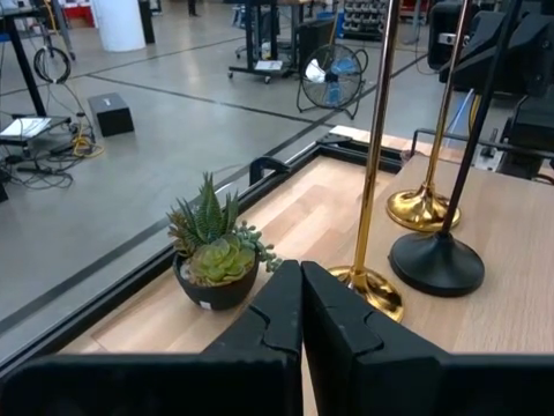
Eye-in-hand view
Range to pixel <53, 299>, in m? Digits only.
1.584
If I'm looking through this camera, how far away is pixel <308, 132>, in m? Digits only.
3.097
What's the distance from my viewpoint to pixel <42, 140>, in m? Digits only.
2.963
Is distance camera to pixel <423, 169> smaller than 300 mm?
No
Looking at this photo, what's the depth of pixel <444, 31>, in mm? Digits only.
368
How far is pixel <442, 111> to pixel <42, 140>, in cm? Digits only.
338.5
